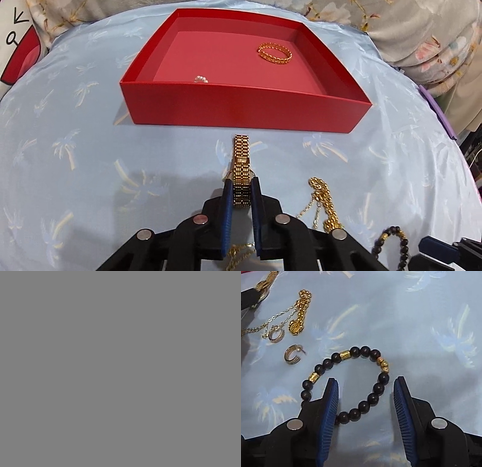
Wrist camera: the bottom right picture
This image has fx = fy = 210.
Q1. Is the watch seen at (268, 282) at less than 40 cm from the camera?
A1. yes

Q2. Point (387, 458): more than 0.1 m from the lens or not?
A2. yes

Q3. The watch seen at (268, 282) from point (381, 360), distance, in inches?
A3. 7.2 in

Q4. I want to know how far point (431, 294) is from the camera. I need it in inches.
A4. 6.7 in

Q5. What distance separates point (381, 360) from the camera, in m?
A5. 0.154 m

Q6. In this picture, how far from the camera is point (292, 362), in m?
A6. 0.175 m

